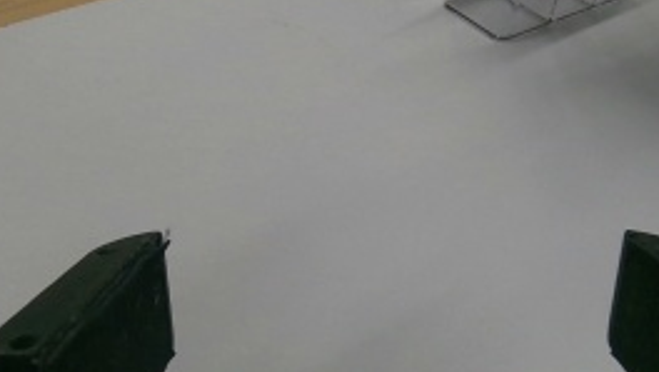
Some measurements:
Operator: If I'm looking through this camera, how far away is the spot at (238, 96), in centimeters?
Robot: roughly 30.5 centimeters
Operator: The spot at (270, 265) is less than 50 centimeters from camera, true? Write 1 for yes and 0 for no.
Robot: 1
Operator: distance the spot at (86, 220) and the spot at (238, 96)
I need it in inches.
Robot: roughly 4.3 inches
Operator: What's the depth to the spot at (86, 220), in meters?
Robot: roughly 0.240 meters
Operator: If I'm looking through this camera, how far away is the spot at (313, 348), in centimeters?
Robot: roughly 19.5 centimeters
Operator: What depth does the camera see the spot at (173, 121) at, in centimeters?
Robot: roughly 28.9 centimeters
